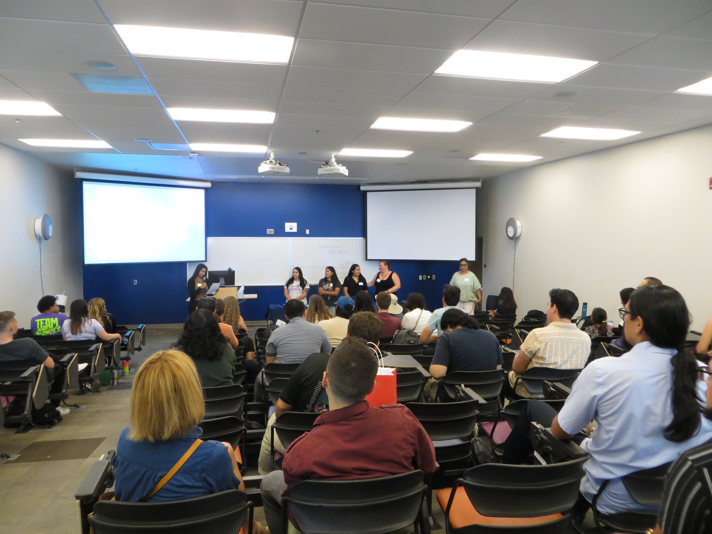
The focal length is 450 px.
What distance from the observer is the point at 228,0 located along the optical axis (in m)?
2.65

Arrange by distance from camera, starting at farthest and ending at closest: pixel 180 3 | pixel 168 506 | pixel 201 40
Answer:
pixel 201 40 > pixel 180 3 > pixel 168 506

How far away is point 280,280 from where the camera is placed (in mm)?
10945

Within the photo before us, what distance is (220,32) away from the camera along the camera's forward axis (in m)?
3.07

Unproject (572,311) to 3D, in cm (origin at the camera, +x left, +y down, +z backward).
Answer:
(-162, 33, -339)

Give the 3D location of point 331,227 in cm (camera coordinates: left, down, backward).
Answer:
(61, -96, -1121)

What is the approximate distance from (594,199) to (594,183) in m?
0.26

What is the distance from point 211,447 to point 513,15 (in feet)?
9.60

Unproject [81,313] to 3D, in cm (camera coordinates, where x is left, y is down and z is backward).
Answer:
(329, 55, -545)

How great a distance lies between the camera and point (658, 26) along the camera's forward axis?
298cm

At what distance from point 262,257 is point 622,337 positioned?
8014mm

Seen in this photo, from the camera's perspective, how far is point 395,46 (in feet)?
10.7

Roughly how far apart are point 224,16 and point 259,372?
3.05m

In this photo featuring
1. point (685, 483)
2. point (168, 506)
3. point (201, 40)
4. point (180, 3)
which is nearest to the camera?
point (685, 483)

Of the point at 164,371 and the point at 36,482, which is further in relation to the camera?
the point at 36,482

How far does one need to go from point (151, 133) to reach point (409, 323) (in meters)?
4.18

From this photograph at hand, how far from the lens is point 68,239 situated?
9578mm

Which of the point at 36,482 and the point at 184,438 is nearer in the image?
the point at 184,438

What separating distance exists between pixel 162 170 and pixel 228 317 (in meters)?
5.60

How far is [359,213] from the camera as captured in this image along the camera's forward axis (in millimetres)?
11344

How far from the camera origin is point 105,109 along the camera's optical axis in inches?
190

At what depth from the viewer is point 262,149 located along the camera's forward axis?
7125mm

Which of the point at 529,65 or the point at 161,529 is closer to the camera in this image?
the point at 161,529
